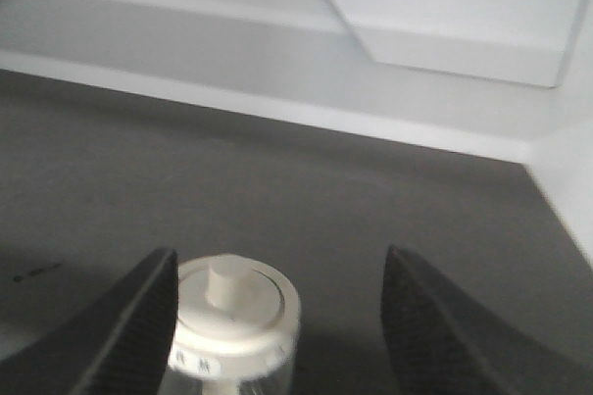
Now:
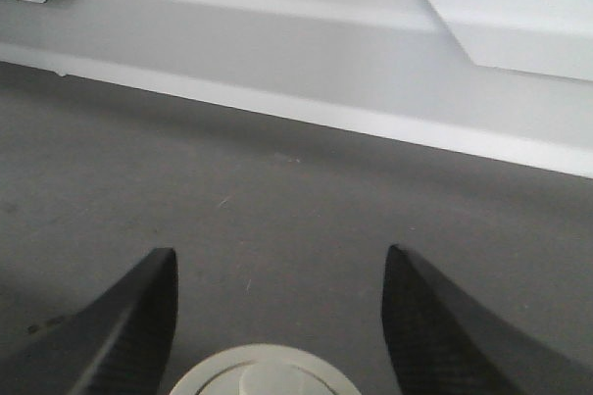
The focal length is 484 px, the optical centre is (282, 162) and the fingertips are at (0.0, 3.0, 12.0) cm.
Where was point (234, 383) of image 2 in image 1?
[204, 274]
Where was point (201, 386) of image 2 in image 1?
[181, 279]
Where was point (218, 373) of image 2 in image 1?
[193, 271]
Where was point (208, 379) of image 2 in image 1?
[186, 275]
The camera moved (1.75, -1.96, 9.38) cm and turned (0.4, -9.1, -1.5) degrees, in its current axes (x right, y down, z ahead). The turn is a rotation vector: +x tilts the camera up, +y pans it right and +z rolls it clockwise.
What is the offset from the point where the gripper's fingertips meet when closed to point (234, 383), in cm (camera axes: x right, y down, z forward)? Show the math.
Match in image 1: (204, 274)
Lens distortion: small
Without the rotation = (204, 274) rotated by (-0.4, 9.1, 1.5) degrees = (279, 275)
Shift in y = 275 - 383 = -108 px
Pixels from centre = 275 - 162 = 113 px
Depth = (focal length * move down - pixels from centre * move ahead) / shift = (484 * (-1.96) - 113 * 9.38) / (-108) = (-948.64 - 1059.94) / (-108) = -2008.58 / (-108) = 18.6 cm
Right of the camera = (x - centre x) * depth / focal length = (234 - 282) * 18.6 / 484 = -1.8 cm
Down from the camera = (y - centre y) * depth / focal length = (383 - 162) * 18.6 / 484 = 8.5 cm
Offset = (right, down, depth) - fingertips = (-1.8, 8.5, 18.6) - (0.0, 3.0, 12.0) = (-1.8, 5.5, 6.6) cm
Between the fingers? no
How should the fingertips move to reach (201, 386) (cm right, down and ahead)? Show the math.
Match in image 1: (181, 279)
Lens distortion: small
Without the rotation = (181, 279) rotated by (-0.4, 9.1, 1.5) degrees = (256, 279)
Shift in y = 279 - 386 = -107 px
Pixels from centre = 279 - 162 = 117 px
Depth = (focal length * move down - pixels from centre * move ahead) / shift = (484 * (-1.96) - 117 * 9.38) / (-107) = (-948.64 - 1097.46) / (-107) = -2046.1 / (-107) = 19.1 cm
Right of the camera = (x - centre x) * depth / focal length = (201 - 282) * 19.1 / 484 = -3.2 cm
Down from the camera = (y - centre y) * depth / focal length = (386 - 162) * 19.1 / 484 = 8.8 cm
Offset = (right, down, depth) - fingertips = (-3.2, 8.8, 19.1) - (0.0, 3.0, 12.0) = (-3.2, 5.8, 7.1) cm
Between the fingers? no
